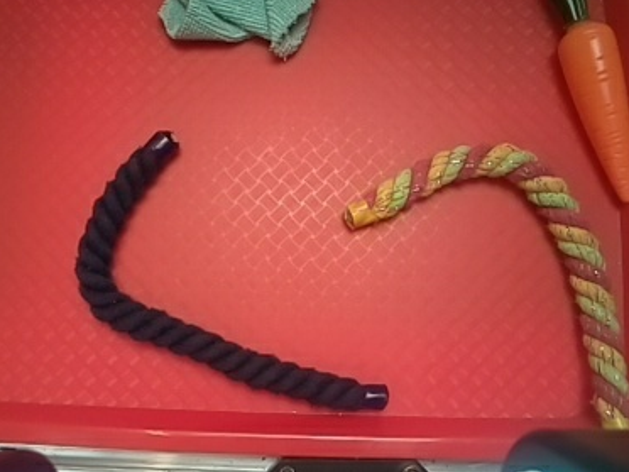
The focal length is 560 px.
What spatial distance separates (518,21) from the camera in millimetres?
326

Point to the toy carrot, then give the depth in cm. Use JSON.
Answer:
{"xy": [594, 73], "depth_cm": 30.0}

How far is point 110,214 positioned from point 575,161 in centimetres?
25.1

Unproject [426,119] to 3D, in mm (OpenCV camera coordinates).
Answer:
(61, -63, 313)

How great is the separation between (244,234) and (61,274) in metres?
0.101

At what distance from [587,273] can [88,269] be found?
256mm

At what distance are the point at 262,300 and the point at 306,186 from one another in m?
0.065

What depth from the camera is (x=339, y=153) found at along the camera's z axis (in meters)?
0.308

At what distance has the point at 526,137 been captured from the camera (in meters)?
0.313

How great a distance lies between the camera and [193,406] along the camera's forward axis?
0.917 ft

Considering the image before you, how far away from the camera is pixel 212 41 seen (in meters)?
0.317

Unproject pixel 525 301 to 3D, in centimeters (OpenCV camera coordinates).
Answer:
(11.1, 3.4, 29.8)

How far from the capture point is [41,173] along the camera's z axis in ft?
0.982

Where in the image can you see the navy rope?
(181,325)

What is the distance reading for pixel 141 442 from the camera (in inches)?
10.30

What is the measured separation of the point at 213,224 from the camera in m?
0.298
